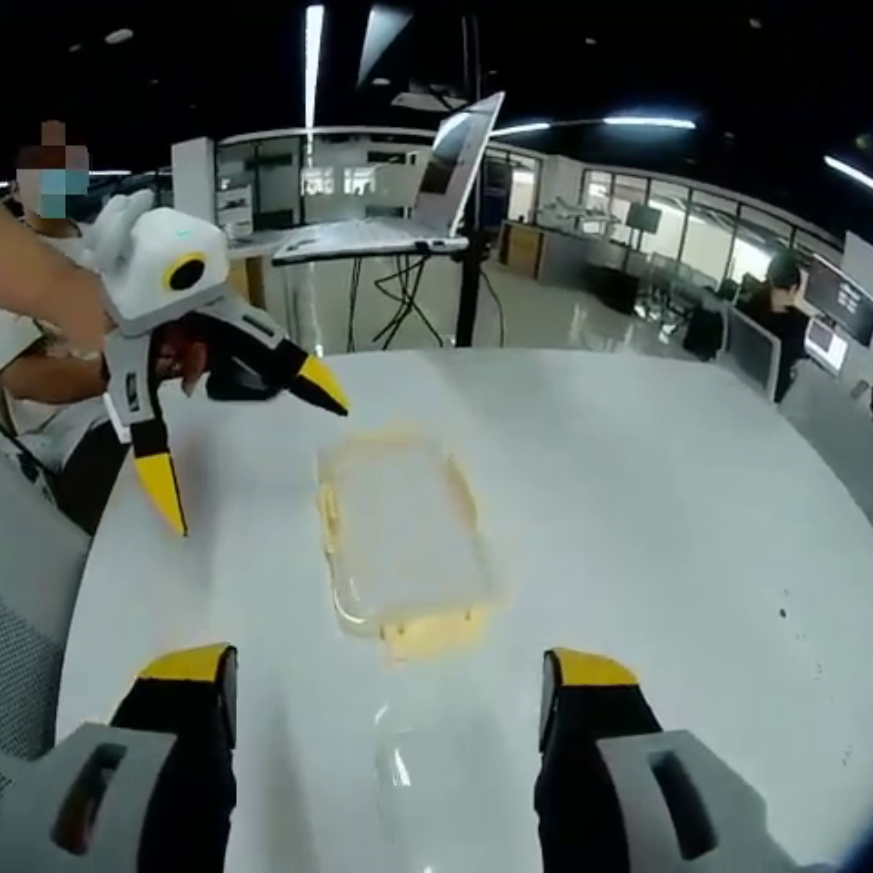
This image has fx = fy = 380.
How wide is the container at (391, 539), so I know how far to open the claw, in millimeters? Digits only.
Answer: 113
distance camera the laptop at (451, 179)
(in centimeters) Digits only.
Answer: 45.2
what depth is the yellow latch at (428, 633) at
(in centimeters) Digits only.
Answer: 21.3
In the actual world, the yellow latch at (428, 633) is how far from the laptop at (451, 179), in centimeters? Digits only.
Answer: 59.0
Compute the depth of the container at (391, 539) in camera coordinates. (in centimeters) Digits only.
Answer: 26.8
